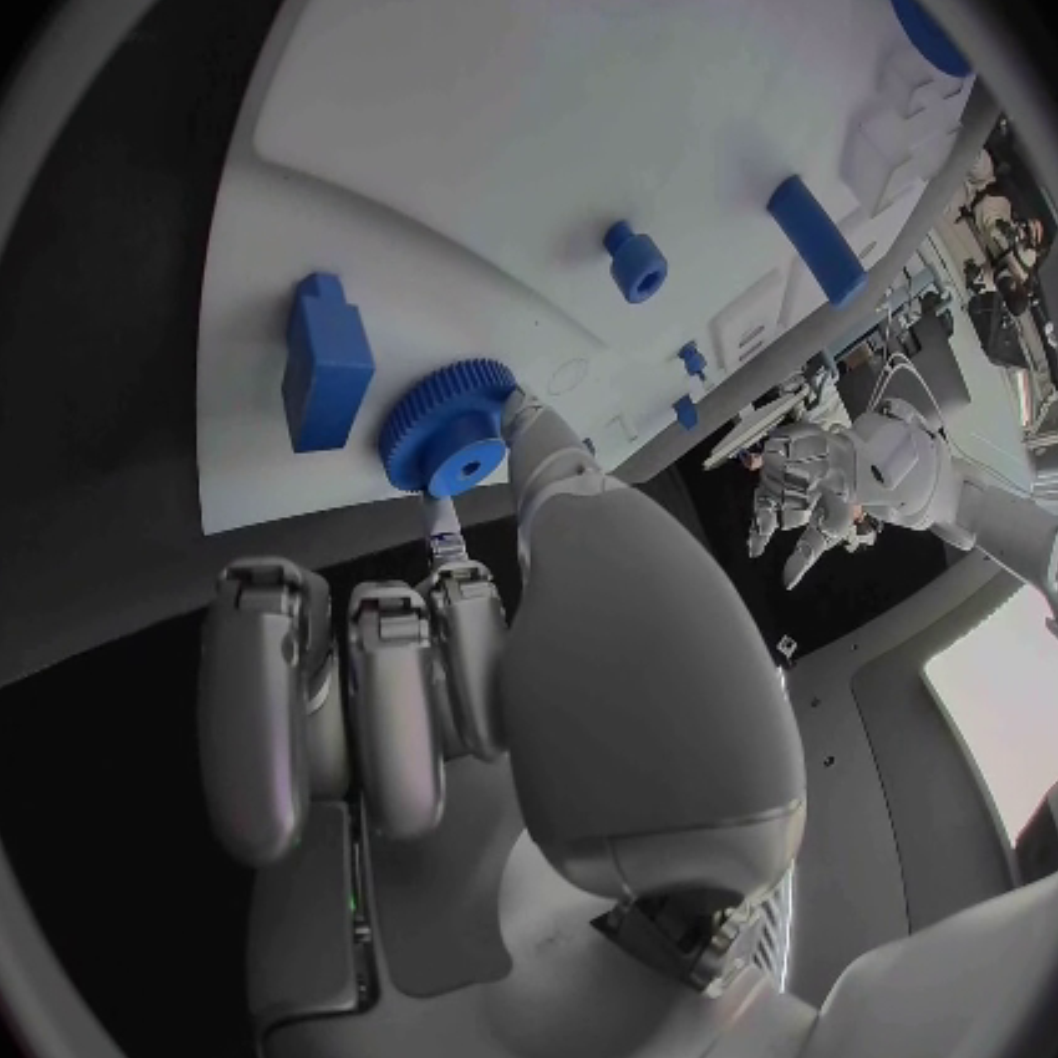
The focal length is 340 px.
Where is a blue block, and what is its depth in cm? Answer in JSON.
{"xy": [329, 364], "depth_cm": 4.8}
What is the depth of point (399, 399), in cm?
10.5
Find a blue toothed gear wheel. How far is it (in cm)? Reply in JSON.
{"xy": [441, 436], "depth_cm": 11.2}
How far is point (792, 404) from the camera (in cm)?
119.6
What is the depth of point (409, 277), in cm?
6.8
